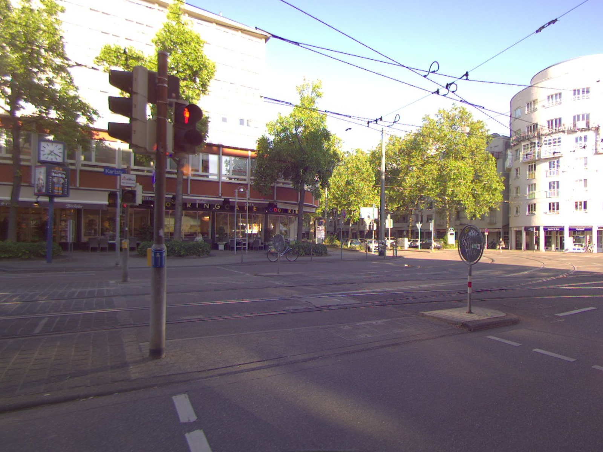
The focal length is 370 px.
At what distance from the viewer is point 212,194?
94.0 ft

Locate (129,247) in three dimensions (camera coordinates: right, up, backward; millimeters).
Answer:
(-12448, -1530, -27983)

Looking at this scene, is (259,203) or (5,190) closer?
(5,190)

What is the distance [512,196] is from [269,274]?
177 feet

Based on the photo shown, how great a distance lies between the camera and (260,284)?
10.4 meters

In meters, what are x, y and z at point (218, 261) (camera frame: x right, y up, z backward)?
(-4.37, -1.83, -20.04)

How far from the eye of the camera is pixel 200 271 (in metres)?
15.2

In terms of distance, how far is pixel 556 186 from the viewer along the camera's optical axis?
47.9 metres

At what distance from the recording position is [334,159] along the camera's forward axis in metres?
31.6

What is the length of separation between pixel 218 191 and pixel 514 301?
79.2 feet

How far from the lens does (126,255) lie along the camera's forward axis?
22.7 m

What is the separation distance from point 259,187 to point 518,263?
1717 cm

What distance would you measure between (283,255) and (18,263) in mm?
12162

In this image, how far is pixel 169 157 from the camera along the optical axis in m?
4.26

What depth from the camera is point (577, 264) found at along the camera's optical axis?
1832cm

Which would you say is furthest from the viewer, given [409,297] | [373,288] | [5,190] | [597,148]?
[597,148]

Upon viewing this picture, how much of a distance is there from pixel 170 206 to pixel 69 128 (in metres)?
9.72

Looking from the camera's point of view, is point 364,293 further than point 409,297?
Yes

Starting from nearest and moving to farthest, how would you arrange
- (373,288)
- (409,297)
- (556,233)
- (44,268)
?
(409,297), (373,288), (44,268), (556,233)

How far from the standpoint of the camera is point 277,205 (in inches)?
1240

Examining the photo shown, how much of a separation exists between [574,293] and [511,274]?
183 inches

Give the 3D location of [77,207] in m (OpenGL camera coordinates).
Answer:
(-13.24, 1.06, -23.05)

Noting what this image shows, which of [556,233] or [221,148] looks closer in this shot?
[221,148]
